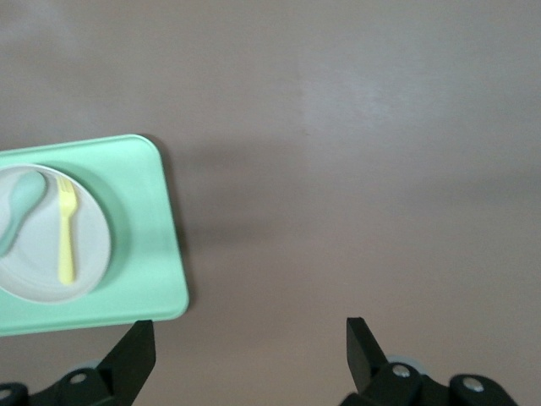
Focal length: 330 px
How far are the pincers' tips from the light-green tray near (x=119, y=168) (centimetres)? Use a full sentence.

The gap from the gripper tips to the light-green tray is around 35.2 cm.

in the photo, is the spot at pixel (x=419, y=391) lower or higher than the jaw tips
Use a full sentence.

In the photo, the spot at pixel (x=419, y=391) appears lower than the jaw tips.

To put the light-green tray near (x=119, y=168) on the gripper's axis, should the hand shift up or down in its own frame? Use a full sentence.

In the gripper's own frame, the vertical direction toward the light-green tray near (x=119, y=168) is up.

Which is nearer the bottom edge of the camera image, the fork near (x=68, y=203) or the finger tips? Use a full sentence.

The finger tips are nearer the bottom of the camera image than the fork near (x=68, y=203).

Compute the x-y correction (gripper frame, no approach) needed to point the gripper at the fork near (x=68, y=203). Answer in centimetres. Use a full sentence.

To line the gripper up with the fork near (x=68, y=203) in its own frame, it should move 26.5 cm left and 2.8 cm up.

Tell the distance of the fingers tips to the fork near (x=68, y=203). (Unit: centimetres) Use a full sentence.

Measured at the fingertips, my distance to the fork is 39.2 cm.

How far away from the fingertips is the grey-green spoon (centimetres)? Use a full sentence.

From the end effector fingertips to the grey-green spoon it is 40.8 cm.

